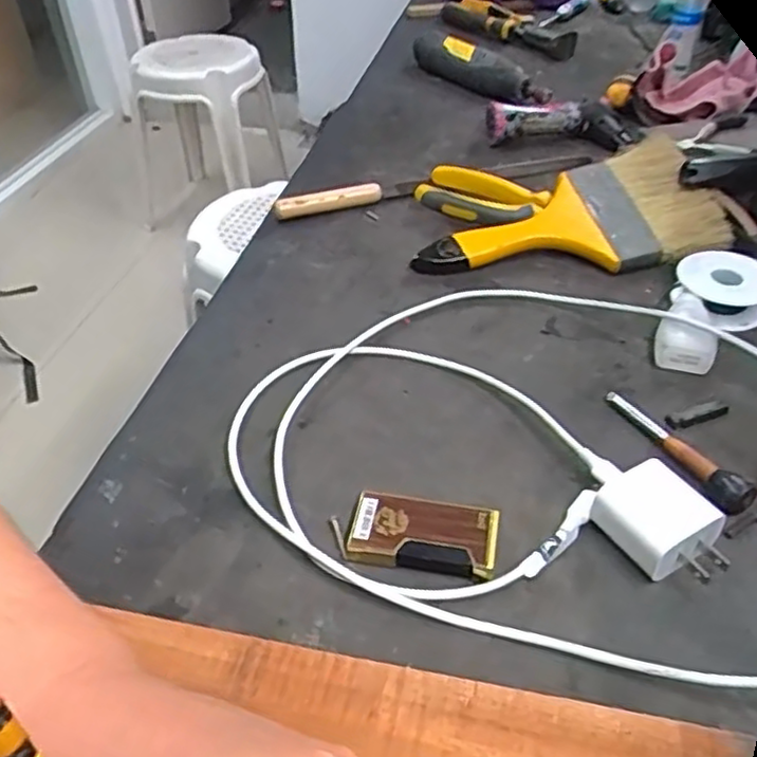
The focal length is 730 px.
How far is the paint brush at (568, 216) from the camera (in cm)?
53.8
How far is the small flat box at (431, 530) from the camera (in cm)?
35.0
